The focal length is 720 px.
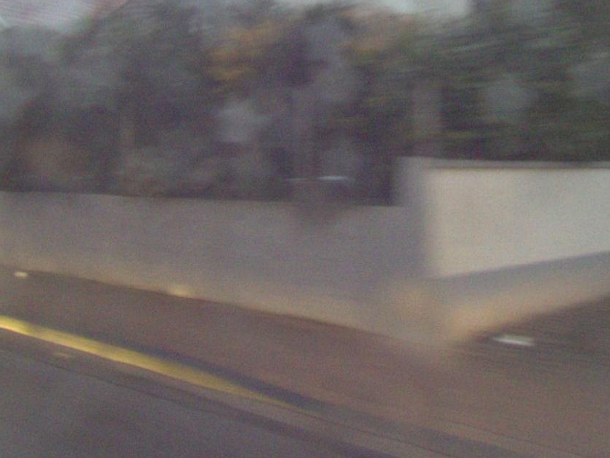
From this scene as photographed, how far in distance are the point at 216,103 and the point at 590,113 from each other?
403 centimetres

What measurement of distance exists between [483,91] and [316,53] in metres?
1.68

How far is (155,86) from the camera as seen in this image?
8.40 meters

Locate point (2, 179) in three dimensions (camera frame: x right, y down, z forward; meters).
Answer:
(-4.03, -0.64, 9.58)

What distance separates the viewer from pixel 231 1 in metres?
8.95

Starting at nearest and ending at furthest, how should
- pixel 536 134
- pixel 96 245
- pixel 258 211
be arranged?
pixel 536 134
pixel 258 211
pixel 96 245

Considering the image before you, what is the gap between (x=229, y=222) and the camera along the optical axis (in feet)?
22.4

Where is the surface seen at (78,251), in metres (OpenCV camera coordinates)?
(-2.63, 0.24, 8.42)

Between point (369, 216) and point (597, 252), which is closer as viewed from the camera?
point (369, 216)

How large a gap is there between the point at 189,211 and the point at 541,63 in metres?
3.57

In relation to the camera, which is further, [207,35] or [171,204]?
[207,35]

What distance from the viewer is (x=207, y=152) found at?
725 centimetres

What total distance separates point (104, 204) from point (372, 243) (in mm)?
3658

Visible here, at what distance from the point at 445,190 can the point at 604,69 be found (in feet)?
8.08

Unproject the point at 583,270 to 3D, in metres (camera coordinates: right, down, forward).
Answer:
(2.58, 0.36, 6.86)

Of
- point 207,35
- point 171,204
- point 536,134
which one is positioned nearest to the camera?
point 536,134

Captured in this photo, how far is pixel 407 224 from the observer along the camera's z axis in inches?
219

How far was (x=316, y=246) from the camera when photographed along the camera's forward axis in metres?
6.15

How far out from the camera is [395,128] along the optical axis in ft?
20.0

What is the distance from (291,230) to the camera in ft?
20.8

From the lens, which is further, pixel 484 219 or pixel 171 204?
pixel 171 204

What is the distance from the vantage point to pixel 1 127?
9.39m

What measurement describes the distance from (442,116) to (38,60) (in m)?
5.50
